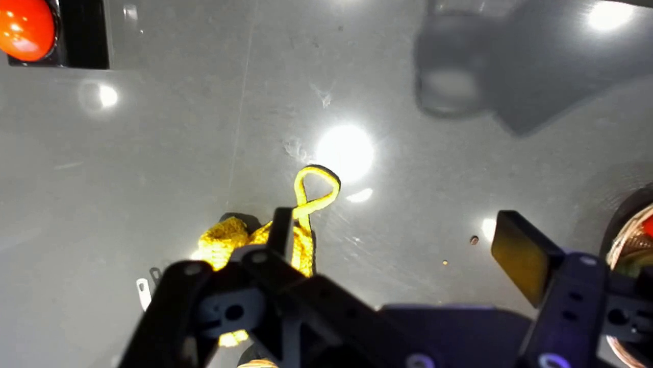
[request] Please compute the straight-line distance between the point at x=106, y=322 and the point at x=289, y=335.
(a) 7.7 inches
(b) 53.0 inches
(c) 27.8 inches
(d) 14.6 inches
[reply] c
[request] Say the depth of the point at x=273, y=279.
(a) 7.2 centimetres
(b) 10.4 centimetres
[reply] b
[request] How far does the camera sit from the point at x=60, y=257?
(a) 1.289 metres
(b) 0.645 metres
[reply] b
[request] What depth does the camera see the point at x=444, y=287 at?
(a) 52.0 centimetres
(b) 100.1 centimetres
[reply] a
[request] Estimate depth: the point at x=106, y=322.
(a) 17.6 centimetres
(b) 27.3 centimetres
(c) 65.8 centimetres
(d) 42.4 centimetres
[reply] c
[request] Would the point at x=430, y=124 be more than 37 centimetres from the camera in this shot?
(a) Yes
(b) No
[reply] a
